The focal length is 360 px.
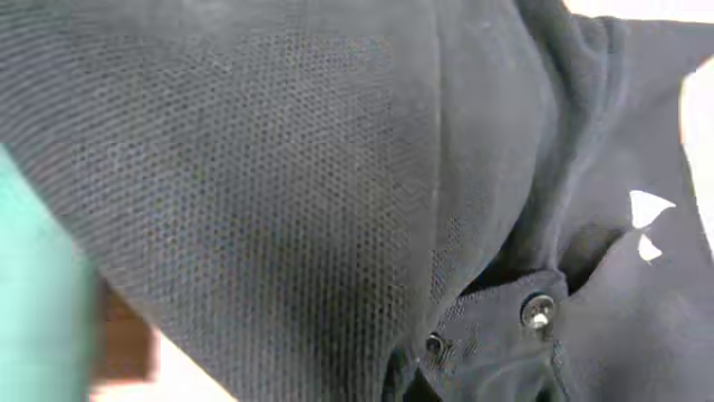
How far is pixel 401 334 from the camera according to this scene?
69 mm

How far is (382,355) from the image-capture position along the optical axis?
0.067 meters

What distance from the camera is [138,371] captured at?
0.136 m
